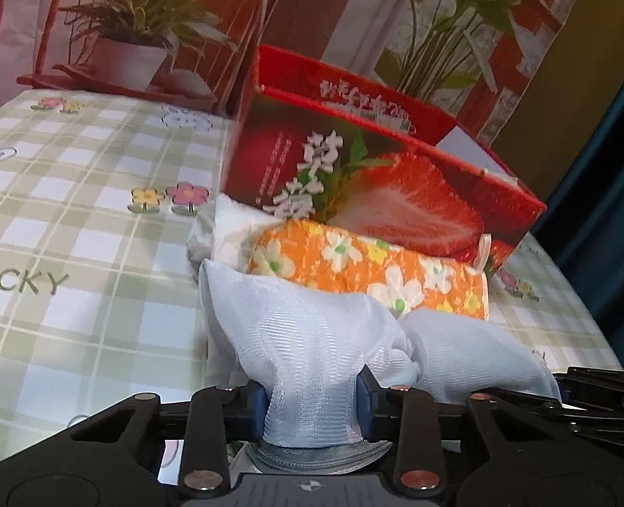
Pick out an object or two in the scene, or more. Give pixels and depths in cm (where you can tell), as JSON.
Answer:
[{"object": "pale blue mesh bag", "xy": [318, 341]}, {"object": "table", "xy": [47, 227], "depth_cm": 23.1}]

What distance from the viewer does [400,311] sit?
0.250 m

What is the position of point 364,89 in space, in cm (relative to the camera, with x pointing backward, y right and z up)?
(-44.0, 6.7, 21.2)

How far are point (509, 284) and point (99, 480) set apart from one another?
492 millimetres

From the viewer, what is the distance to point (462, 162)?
0.927ft

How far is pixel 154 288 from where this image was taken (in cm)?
23.4

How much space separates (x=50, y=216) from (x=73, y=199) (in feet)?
0.096

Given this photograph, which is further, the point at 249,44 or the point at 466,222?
the point at 249,44

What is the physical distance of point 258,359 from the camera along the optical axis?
0.414 feet

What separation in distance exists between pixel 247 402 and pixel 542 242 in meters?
0.927

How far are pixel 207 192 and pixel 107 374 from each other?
0.692 feet

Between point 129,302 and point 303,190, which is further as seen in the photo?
point 303,190

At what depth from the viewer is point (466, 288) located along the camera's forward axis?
0.283 metres

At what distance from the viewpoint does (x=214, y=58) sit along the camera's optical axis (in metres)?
0.546

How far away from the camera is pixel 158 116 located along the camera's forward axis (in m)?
0.438

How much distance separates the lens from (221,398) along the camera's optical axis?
0.305 ft

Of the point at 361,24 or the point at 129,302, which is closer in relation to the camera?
the point at 129,302

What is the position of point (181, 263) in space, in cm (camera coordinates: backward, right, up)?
(-26.3, -9.7, -0.6)
